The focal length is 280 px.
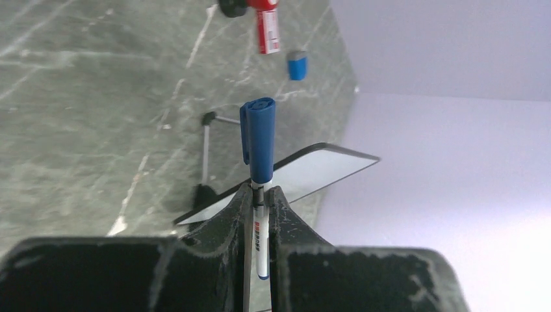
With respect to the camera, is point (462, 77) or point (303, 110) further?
point (462, 77)

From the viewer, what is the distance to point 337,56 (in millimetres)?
745

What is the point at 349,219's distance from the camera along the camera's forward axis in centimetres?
83.9

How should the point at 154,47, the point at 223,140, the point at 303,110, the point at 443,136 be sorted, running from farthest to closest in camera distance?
the point at 443,136, the point at 303,110, the point at 223,140, the point at 154,47

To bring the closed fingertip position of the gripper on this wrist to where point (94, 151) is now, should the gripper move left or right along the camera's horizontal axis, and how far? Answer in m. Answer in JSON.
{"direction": "left", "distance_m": 0.170}

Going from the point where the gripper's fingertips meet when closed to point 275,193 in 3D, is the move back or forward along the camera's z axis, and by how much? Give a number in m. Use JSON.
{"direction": "back", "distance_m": 0.023}

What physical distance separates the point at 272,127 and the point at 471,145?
84.3 cm

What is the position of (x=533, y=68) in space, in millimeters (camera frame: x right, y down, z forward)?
(599, -206, 642)

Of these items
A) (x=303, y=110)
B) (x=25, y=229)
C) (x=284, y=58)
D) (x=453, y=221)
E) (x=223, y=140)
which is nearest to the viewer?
(x=25, y=229)

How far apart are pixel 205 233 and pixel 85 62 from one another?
0.827ft

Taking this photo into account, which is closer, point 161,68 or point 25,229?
point 25,229

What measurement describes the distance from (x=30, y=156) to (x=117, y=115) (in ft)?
0.266

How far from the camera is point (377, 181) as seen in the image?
2.762 ft

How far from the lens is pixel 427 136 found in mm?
823

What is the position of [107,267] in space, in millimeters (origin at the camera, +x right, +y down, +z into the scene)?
(-20, 13, 32)

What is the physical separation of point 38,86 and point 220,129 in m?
0.221

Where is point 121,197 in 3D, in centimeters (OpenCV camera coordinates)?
(-16.7, 4.4, 30.4)

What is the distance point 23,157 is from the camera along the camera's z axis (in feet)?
0.746

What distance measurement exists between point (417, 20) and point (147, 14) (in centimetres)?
58.0

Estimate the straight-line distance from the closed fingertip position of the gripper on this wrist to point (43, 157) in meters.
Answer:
0.213

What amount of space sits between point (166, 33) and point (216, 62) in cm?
8.2

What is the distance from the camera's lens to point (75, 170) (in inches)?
10.29

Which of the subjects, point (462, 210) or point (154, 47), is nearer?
point (154, 47)

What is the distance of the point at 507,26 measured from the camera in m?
0.567

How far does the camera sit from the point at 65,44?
23.8cm

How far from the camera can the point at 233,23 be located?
401 millimetres

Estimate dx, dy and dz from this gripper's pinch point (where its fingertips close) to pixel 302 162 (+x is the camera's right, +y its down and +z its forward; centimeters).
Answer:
(3.3, -1.3, 12.1)
